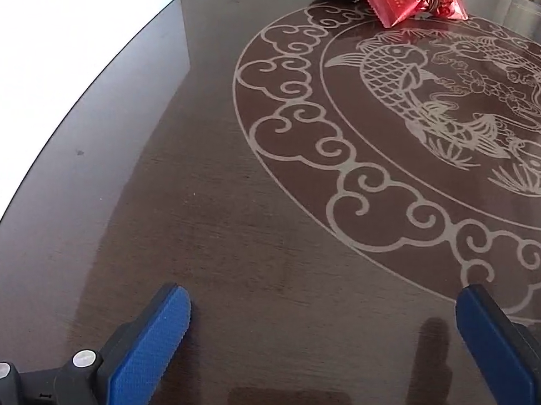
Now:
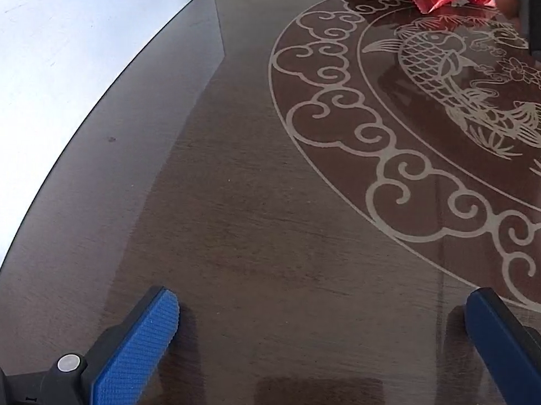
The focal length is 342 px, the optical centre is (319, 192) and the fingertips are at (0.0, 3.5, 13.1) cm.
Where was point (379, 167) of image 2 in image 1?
[339, 180]
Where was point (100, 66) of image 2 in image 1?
[69, 77]
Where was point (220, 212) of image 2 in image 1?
[184, 226]
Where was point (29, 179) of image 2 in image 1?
[1, 191]
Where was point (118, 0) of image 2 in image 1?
[87, 10]
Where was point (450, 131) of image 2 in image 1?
[409, 143]
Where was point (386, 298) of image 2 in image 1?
[347, 306]
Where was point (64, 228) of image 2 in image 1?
[34, 241]
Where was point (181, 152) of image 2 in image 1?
[147, 167]
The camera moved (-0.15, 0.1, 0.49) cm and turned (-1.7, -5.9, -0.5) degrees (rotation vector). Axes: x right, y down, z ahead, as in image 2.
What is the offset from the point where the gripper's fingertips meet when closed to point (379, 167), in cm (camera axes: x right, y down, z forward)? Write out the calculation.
Match in image 1: (339, 180)
Lens distortion: small
Without the rotation = (339, 180) rotated by (1.7, 5.9, 0.5) degrees = (375, 170)
Shift in x = 375 - 379 = -4 px, too small to triangulate
Estimated depth ~ 15.3 cm
Right of the camera = (x - centre x) * depth / focal length = (379 - 319) * 15.3 / 342 = 2.7 cm
Down from the camera = (y - centre y) * depth / focal length = (167 - 192) * 15.3 / 342 = -1.1 cm
Offset = (right, down, depth) - fingertips = (2.7, -1.1, 15.3) - (0.0, 3.5, 13.1) = (2.7, -4.6, 2.2) cm
Between the fingers? no
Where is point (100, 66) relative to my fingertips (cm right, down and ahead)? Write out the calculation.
Match in image 1: (69, 77)
Lens distortion: too large to triangulate
Estimated depth ~ 18.1 cm
Right of the camera ~ -14.5 cm
Down from the camera ~ -8.3 cm
Offset = (right, down, depth) - fingertips = (-14.5, -8.3, 18.1) - (0.0, 3.5, 13.1) = (-14.5, -11.8, 5.0) cm
Between the fingers? no
